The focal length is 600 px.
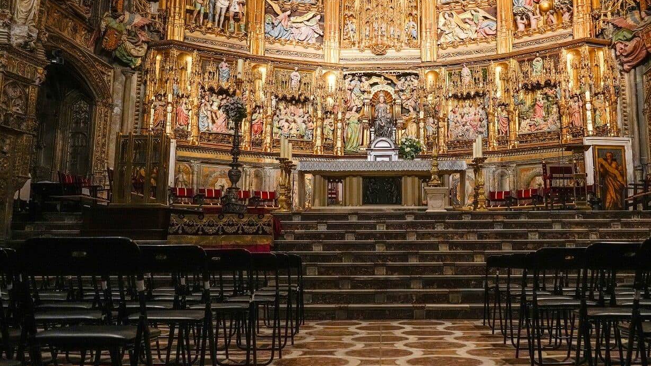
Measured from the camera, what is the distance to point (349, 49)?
725 inches

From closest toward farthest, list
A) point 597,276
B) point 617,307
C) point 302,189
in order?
point 617,307 → point 597,276 → point 302,189

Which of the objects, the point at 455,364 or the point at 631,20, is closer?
the point at 455,364

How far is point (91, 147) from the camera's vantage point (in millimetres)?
15467

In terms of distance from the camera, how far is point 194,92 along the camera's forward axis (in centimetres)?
1666

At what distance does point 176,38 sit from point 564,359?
14542 millimetres

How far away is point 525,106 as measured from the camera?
16.3 meters

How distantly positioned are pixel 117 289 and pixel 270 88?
11.6 m

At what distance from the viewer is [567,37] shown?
16.0 meters

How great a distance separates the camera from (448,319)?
769 centimetres

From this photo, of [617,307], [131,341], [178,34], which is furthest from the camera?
[178,34]

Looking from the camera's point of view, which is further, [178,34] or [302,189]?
[178,34]

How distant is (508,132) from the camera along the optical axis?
1641 centimetres

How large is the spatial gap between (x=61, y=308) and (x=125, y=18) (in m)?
13.6

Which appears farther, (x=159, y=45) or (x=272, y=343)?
(x=159, y=45)

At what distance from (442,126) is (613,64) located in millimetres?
4987

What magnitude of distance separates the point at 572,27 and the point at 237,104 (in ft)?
33.4

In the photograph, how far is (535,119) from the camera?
52.7 feet

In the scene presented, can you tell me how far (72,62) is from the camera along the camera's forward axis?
14513mm

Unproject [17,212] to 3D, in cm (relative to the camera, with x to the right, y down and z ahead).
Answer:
(-621, 58, 1283)

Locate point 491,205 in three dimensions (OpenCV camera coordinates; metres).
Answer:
(4.49, 0.60, 15.81)

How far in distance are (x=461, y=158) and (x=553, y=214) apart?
5.93 m

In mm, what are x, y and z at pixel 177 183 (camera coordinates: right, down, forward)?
(-3805, 2, 15896)
